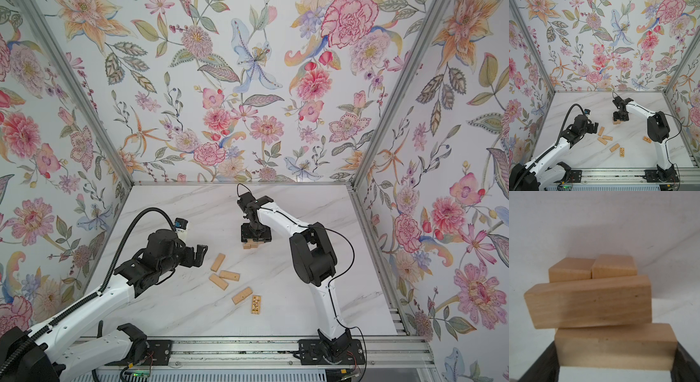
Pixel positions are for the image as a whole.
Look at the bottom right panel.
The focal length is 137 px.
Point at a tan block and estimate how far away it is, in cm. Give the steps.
Location: (615, 345)
Edge pixels: (555, 343), (676, 347)
Size in the image = √((676 − 555)² + (347 − 343)²) = 121 px
Actual size ≈ 7.5 cm
Distance = focal length × actual size / size in the image = 137 × 7.5 / 121 = 8.5 cm
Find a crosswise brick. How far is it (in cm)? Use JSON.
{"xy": [592, 303], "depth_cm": 7.9}
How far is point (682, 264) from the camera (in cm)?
11.4
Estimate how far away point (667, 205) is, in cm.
10.1
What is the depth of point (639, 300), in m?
0.077
